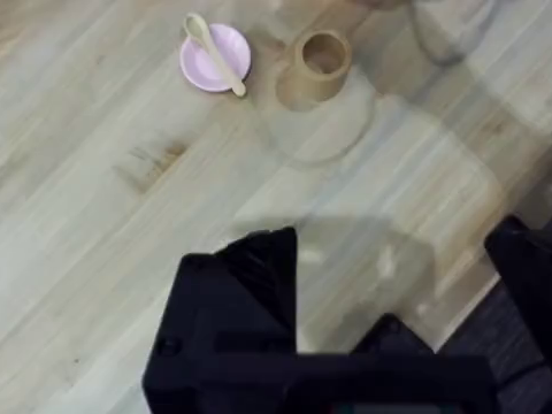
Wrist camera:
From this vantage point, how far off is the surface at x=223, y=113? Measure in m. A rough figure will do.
Close to 0.48 meters.
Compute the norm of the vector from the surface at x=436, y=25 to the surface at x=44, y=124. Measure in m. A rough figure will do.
Around 0.47 meters, point to point.
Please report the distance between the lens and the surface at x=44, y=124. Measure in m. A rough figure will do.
0.49 meters, roughly.
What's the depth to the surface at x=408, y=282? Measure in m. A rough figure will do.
The camera is 0.46 meters from the surface at x=408, y=282.
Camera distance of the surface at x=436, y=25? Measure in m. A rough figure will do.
About 0.49 meters.
